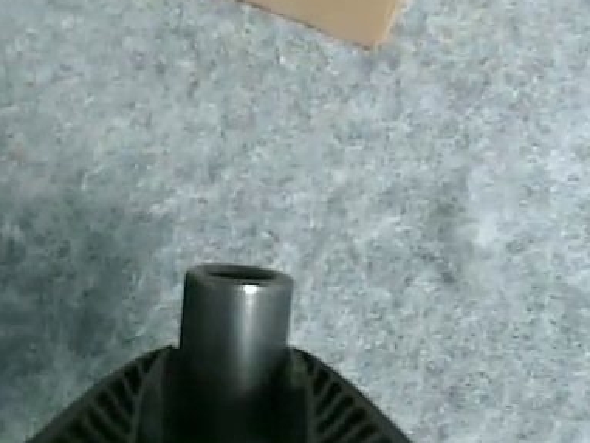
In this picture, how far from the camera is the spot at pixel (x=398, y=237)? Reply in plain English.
The spot at pixel (x=398, y=237) sits about 214 mm away.

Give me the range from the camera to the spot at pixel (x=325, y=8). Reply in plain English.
Its depth is about 224 mm.

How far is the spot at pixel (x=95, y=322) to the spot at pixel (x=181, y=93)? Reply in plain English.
78 mm or so.

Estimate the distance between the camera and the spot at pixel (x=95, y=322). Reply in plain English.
Estimated at 199 mm.

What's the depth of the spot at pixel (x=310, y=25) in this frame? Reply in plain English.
The camera is 234 mm from the spot at pixel (x=310, y=25).

